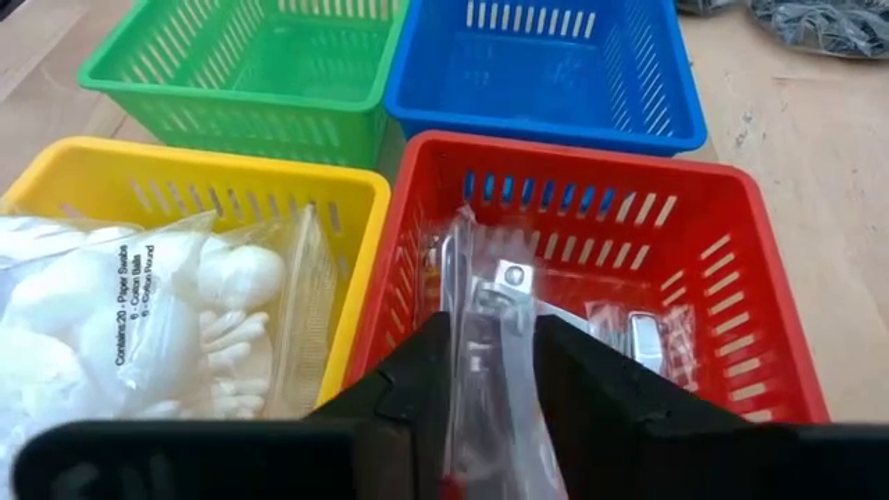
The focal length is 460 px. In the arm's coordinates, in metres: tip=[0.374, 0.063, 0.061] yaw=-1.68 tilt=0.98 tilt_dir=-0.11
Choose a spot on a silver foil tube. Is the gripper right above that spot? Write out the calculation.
Silver foil tube: at (489, 328)
Spot straight below the gripper: (481, 383)
Gap right in the image ≈ 0.003 m
Gap up in the image ≈ 0.016 m
Image right, in the arm's axes = (cos(yaw), sin(yaw)) = (cos(-1.68), sin(-1.68)) = (-0.109, -0.994)
Image up, in the arm's axes = (-sin(yaw), cos(yaw)) = (0.994, -0.109)
Move = gap right × image right + gap up × image up = 0.003 × (-0.109, -0.994) + 0.016 × (0.994, -0.109) = (0.016, -0.005) m
New position = tip + move = (0.374, 0.063) + (0.016, -0.005) = (0.390, 0.058) m
Length of the move = √(0.016² + (-0.005)²) = 0.017 m
Lined up (within 0.02 m)? 0.017 < 0.02, so yes
